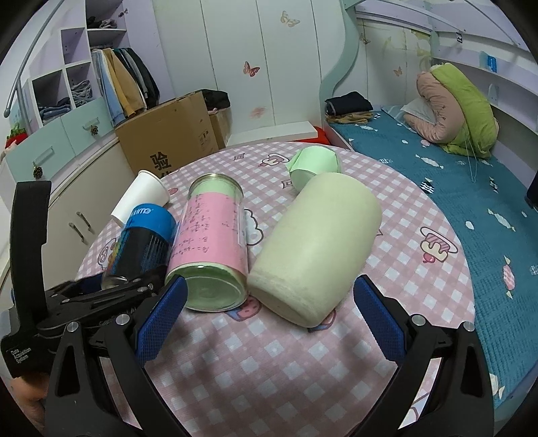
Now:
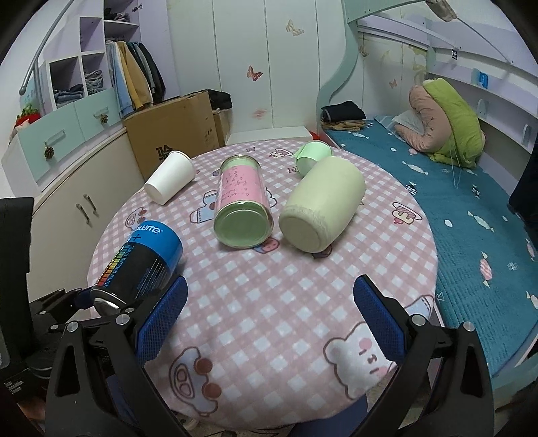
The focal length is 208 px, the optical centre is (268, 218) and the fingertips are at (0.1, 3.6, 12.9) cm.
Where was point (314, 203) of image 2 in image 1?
[295, 264]
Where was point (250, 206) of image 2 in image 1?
[208, 270]
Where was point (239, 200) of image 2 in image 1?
[193, 262]
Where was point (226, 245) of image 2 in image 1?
[190, 308]
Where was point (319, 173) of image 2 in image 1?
[310, 203]
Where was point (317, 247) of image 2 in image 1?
[306, 324]
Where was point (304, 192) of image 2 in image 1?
[283, 242]
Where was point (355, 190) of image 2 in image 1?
[364, 224]
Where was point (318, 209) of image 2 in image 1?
[297, 276]
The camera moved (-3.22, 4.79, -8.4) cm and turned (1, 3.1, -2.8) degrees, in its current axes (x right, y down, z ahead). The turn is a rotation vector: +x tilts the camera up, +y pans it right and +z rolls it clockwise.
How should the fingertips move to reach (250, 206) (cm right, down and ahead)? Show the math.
In image 1: (208, 270)
Lens distortion: small
With the camera's turn undone = (208, 270) rotated by (-1, -3.1, 2.8) degrees = (193, 271)
Shift in y = 271 - 206 = 65 px
Pixels from centre = 271 - 218 = 53 px
Depth = (focal length * move down - pixels from centre * move ahead) / shift = (208 * 4.79 - 53 * (-8.4)) / 65 = (996.32 - (-445.2)) / 65 = 1441.52 / 65 = 22.2 cm
Right of the camera = (x - centre x) * depth / focal length = (250 - 268) * 22.2 / 208 = -1.9 cm
Down from the camera = (y - centre y) * depth / focal length = (206 - 218) * 22.2 / 208 = -1.3 cm
Offset = (right, down, depth) - fingertips = (-1.9, -1.3, 22.2) - (0.1, 3.6, 12.9) = (-2.0, -4.9, 9.3) cm
Is that point where the fingertips would close? no
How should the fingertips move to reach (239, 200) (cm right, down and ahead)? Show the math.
In image 1: (193, 262)
Lens distortion: small
With the camera's turn undone = (193, 262) rotated by (-1, -3.1, 2.8) degrees = (177, 263)
Shift in y = 263 - 200 = 63 px
Pixels from centre = 263 - 218 = 45 px
Depth = (focal length * move down - pixels from centre * move ahead) / shift = (208 * 4.79 - 45 * (-8.4)) / 63 = (996.32 - (-378)) / 63 = 1374.32 / 63 = 21.8 cm
Right of the camera = (x - centre x) * depth / focal length = (239 - 268) * 21.8 / 208 = -3.0 cm
Down from the camera = (y - centre y) * depth / focal length = (200 - 218) * 21.8 / 208 = -1.9 cm
Offset = (right, down, depth) - fingertips = (-3.0, -1.9, 21.8) - (0.1, 3.6, 12.9) = (-3.1, -5.5, 8.9) cm
Is that point where the fingertips would close? no
